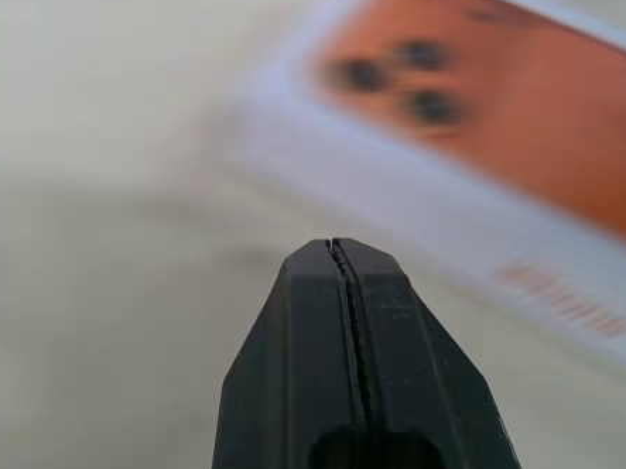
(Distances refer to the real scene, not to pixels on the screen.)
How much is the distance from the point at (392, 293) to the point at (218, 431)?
2.8 centimeters
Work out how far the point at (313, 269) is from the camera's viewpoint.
7.9 centimeters
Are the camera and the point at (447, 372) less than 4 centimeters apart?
Nope
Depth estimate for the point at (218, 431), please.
6.2 centimeters
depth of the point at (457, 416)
6.1 centimeters
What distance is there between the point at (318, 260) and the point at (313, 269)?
0.4 centimeters
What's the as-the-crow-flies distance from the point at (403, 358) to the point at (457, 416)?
0.8 centimeters
